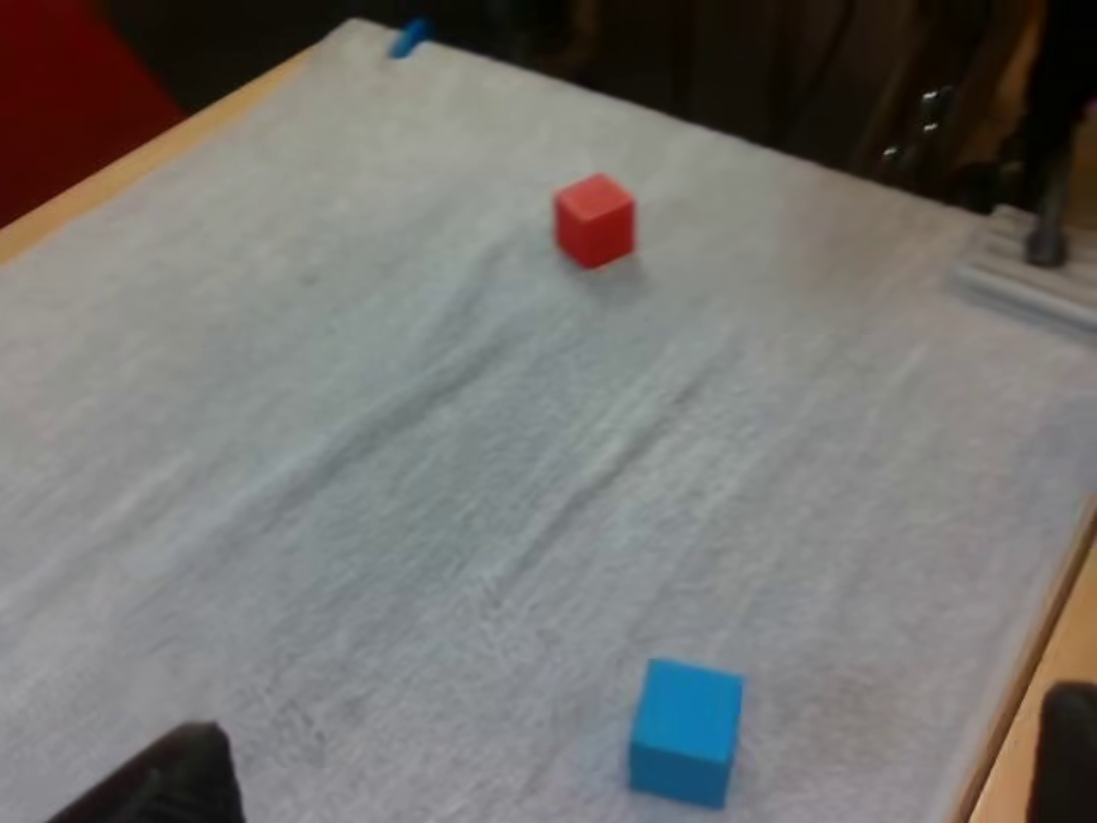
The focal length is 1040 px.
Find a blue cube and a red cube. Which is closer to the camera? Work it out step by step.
Blue cube: at (688, 715), depth ≈ 31.2 cm
Red cube: at (595, 210), depth ≈ 48.9 cm
Comparison: 31.2 < 48.9
Closer to the camera: blue cube
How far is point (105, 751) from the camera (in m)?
0.335
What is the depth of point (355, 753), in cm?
34.1
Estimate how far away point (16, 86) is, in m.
0.847
